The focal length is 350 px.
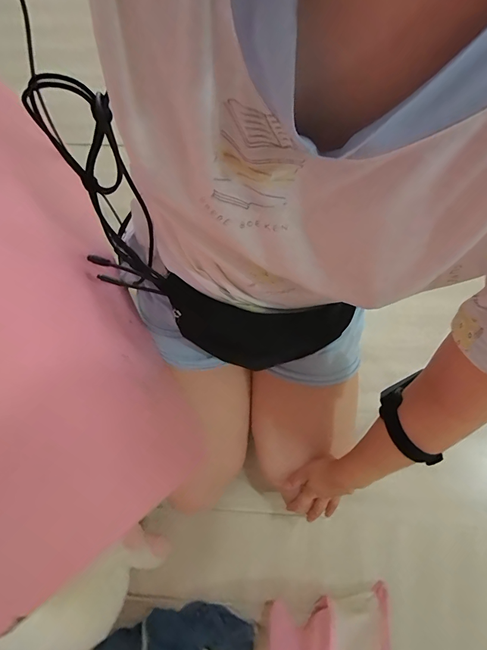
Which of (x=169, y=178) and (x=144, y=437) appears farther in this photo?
(x=144, y=437)

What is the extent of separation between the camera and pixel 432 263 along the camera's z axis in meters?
0.22

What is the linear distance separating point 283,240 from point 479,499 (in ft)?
2.34

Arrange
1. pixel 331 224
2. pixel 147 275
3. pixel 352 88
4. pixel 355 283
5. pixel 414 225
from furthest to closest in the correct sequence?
pixel 147 275
pixel 355 283
pixel 331 224
pixel 414 225
pixel 352 88

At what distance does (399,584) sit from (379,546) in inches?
2.64

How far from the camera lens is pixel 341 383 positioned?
1.744 ft

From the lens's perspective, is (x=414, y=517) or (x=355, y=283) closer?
(x=355, y=283)

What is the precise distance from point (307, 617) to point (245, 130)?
80.1cm

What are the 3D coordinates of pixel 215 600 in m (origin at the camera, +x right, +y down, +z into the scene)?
(-0.053, 0.524, 0.668)

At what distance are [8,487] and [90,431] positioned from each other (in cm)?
7.8

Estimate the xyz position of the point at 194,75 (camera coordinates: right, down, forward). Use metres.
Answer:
(-0.024, -0.126, 0.176)

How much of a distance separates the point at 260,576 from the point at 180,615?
0.532 ft

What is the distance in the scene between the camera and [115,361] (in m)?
0.41

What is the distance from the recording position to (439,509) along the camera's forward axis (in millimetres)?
666

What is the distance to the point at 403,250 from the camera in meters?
0.22

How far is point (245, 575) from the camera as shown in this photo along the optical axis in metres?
0.68

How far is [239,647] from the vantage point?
640 mm

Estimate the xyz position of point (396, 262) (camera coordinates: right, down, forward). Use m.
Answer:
(0.102, -0.042, 0.230)

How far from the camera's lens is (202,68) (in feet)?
0.57

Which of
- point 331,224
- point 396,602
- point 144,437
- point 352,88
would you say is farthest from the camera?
point 396,602

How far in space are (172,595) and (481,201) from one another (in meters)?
0.81

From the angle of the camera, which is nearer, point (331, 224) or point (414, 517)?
point (331, 224)

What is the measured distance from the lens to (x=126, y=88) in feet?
0.64
